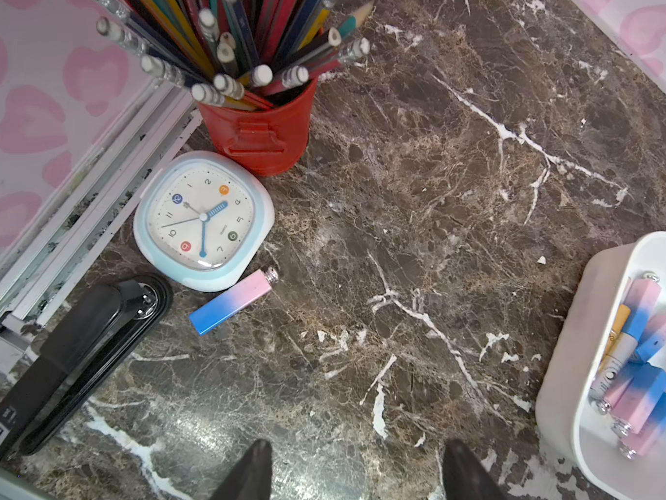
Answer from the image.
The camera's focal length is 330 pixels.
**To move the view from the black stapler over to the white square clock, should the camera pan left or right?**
right

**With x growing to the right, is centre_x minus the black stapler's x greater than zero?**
yes

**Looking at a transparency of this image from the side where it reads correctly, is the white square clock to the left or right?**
left

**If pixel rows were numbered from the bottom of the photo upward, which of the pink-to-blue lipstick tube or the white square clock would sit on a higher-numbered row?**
the white square clock

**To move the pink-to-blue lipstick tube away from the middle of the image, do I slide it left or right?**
left

